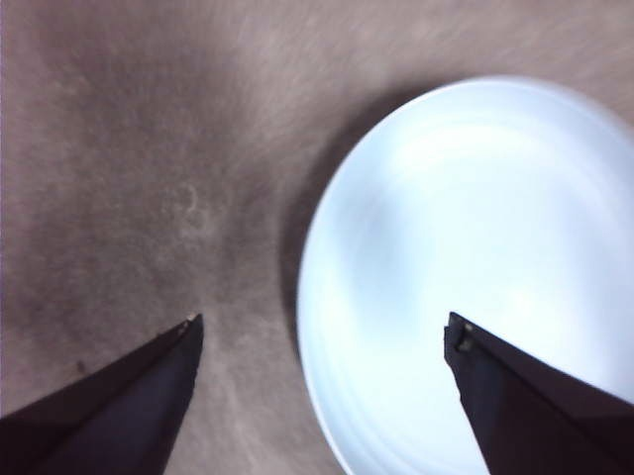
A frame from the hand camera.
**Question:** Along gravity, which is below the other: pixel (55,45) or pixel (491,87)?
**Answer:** pixel (55,45)

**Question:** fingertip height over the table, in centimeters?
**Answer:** 6.1

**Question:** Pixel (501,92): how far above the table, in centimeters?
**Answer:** 2.3

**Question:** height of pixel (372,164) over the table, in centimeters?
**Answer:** 1.7

